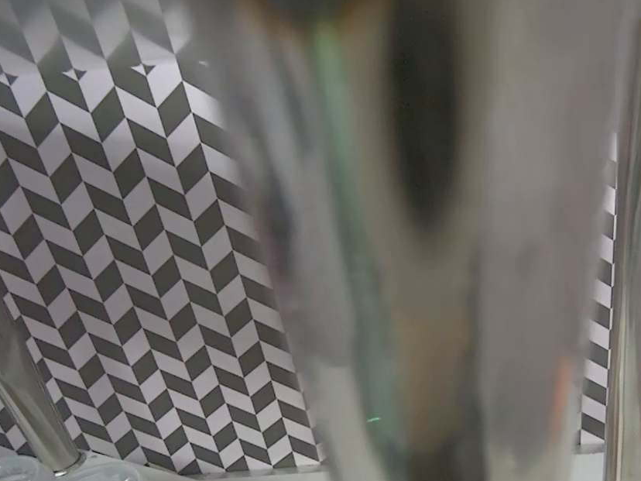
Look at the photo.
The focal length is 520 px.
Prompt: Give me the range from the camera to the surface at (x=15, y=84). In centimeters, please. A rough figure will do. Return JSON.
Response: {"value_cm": 49}

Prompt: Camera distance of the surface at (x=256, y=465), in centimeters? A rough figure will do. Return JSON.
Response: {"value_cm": 55}

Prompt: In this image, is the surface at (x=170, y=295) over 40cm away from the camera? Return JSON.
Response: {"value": true}

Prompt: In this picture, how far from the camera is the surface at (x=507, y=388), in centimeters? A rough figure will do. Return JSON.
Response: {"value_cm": 4}

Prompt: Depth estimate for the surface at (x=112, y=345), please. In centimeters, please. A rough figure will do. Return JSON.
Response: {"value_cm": 54}

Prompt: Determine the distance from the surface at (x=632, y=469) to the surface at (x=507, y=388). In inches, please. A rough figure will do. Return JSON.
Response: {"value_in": 7}

